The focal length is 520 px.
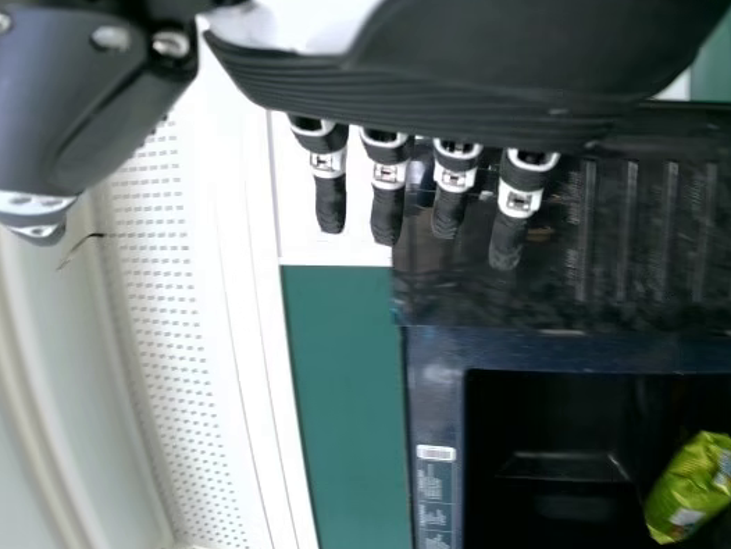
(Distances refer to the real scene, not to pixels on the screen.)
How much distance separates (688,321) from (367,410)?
630mm

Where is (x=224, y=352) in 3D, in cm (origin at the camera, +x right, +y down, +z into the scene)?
(-22.9, 12.5, 82.4)

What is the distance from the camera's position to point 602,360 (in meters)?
0.235

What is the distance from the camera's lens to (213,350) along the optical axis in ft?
2.717

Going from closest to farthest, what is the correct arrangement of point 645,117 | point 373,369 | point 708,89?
point 645,117, point 708,89, point 373,369

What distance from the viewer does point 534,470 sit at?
570 mm

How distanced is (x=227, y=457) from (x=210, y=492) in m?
0.100

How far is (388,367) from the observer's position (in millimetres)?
761

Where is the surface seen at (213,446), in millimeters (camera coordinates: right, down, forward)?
(-273, 303, 880)

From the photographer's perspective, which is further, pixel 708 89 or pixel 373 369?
pixel 373 369

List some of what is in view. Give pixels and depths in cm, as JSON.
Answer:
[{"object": "packet", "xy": [692, 485], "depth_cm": 27.1}]

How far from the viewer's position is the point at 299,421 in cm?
83.2

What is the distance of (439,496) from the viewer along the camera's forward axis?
0.301m

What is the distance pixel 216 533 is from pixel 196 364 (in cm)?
36.6

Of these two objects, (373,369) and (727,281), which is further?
(373,369)

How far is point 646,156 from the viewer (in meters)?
0.191

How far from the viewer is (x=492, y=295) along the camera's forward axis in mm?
240

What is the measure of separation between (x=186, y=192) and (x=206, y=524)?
633mm
